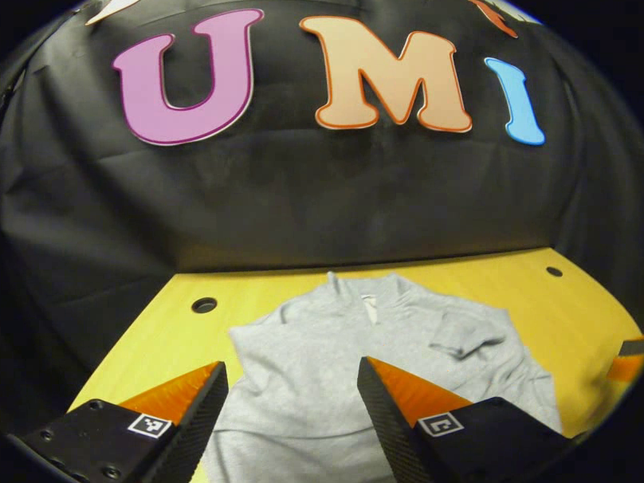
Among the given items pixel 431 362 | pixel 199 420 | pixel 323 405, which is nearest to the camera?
pixel 199 420

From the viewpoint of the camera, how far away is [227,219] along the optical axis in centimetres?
47.9

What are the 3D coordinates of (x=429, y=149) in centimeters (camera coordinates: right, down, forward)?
(21.4, -20.5, 44.1)

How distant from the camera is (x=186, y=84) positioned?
0.32 m

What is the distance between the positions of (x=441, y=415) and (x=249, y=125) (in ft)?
1.56

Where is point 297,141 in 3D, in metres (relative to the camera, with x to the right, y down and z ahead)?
(-0.039, -0.202, 0.419)

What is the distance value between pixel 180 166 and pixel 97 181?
20.3 cm

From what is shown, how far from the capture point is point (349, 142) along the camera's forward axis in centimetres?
42.9

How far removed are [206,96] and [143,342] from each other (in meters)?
0.49

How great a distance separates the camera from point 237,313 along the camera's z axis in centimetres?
41.5

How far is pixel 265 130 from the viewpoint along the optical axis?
40.1 centimetres

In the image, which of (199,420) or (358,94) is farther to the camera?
(358,94)

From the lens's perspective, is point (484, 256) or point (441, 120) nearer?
point (441, 120)

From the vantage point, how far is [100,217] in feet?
1.31

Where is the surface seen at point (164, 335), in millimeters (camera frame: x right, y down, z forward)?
(-264, 182, 345)

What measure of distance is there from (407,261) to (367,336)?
0.31 metres

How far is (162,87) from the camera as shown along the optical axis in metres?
0.31

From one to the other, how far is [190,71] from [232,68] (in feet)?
0.29

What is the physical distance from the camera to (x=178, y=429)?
54 millimetres

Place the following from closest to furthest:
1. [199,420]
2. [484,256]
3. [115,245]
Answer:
[199,420] < [115,245] < [484,256]

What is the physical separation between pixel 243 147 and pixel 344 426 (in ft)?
1.58

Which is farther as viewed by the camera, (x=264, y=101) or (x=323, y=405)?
(x=264, y=101)

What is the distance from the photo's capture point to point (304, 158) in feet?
1.43
